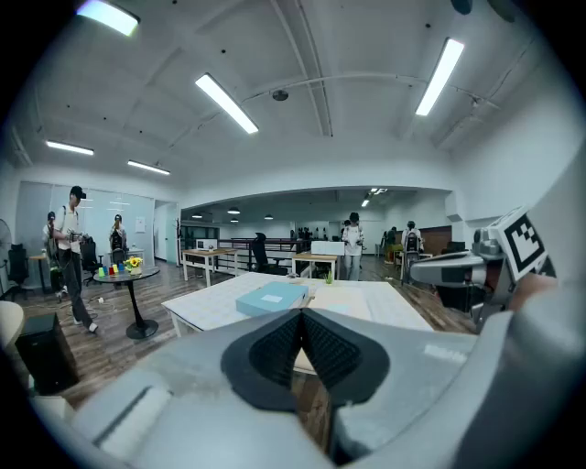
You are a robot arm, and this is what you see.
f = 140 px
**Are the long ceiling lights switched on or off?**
Switched on

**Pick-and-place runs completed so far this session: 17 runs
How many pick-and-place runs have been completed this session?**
17 runs

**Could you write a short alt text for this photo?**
A wide fisheye view over a gripper shows a white table and several people in a bright room with a wooden floor.

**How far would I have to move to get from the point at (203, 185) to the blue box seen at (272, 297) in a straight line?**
4.84 m

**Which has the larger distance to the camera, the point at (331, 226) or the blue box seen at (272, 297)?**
the point at (331, 226)

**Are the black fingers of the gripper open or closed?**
The gripper looks closed, with its two fingertips meeting.

